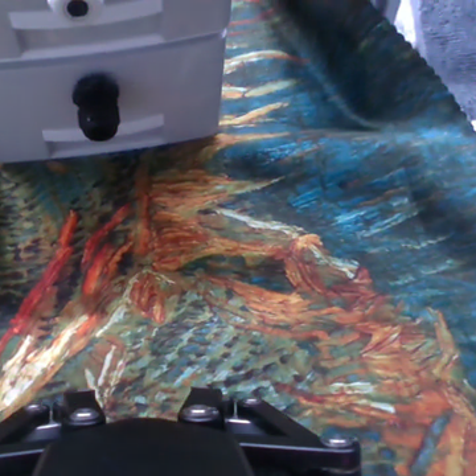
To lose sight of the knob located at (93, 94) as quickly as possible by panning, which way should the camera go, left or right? right
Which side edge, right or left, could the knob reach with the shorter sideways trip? left
